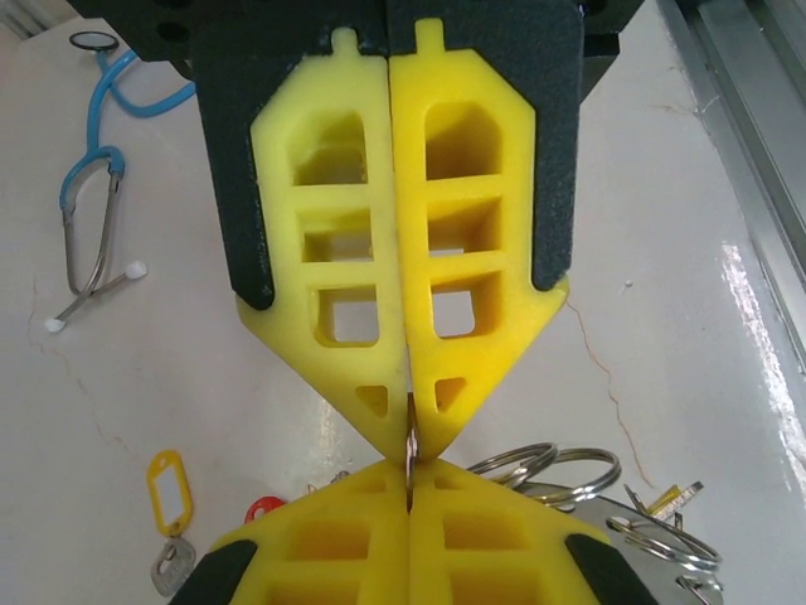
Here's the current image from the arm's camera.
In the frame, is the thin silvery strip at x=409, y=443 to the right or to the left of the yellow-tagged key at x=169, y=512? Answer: right
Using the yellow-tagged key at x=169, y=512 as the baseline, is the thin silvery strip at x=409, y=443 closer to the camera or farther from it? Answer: closer
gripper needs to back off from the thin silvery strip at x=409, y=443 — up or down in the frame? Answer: down
